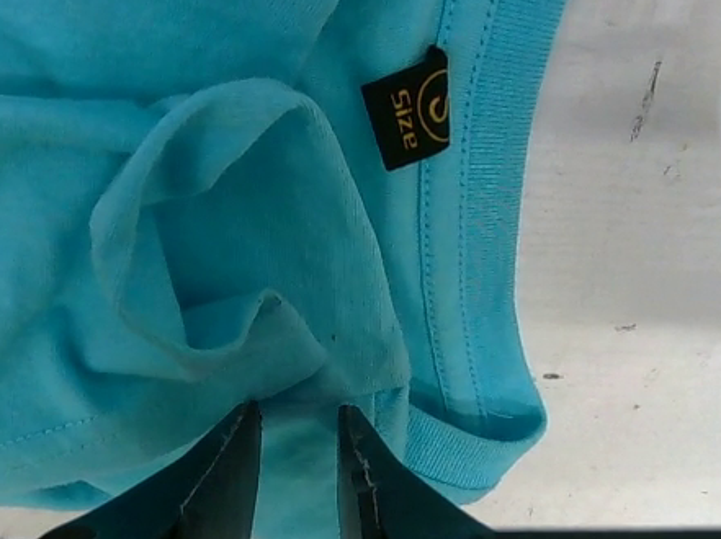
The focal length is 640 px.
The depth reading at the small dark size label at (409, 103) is 0.11 m.
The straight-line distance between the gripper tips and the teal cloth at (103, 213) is 0.07 m.
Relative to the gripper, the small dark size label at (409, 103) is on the right.
